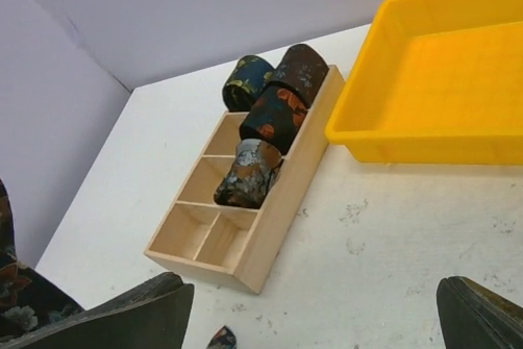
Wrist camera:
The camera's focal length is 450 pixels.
| lateral move to align with the wooden compartment box @ (215, 243) (centimeters; use signs: + is left) | 12.6 |
| the wooden compartment box @ (215, 243) camera range (centimeters) | 55.7 |
